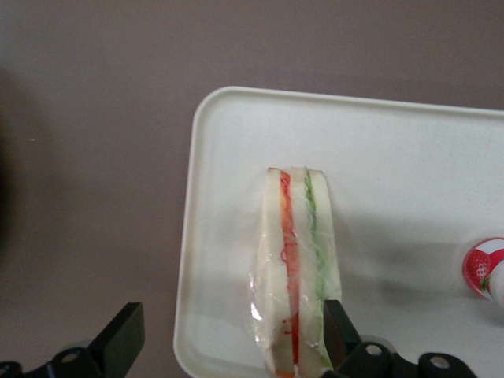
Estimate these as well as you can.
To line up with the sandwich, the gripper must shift right.
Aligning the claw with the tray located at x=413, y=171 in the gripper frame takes 136 mm right and 57 mm up.
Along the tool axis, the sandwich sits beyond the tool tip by 19 mm.
